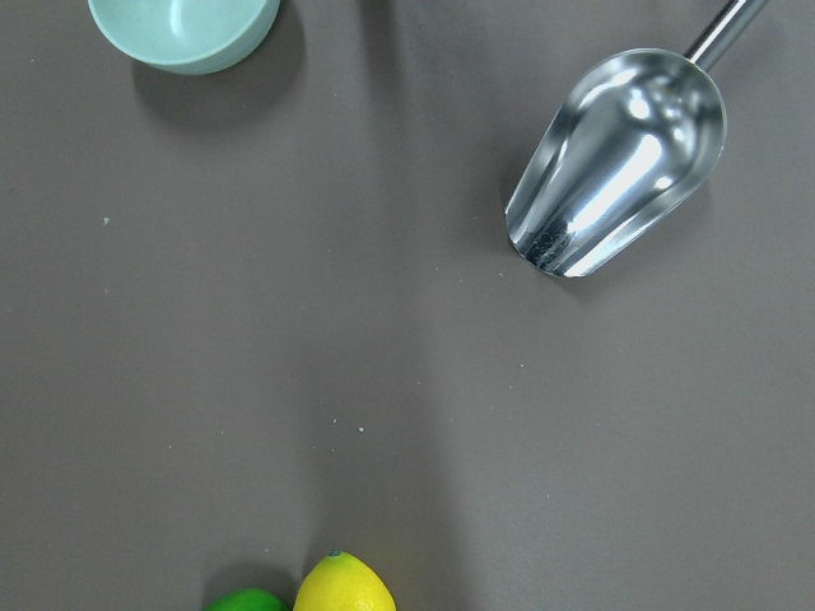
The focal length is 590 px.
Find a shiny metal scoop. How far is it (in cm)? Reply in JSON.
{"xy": [618, 158], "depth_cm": 37.1}
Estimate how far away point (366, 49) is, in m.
0.424
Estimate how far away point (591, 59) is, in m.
0.403
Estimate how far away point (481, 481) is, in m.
0.394
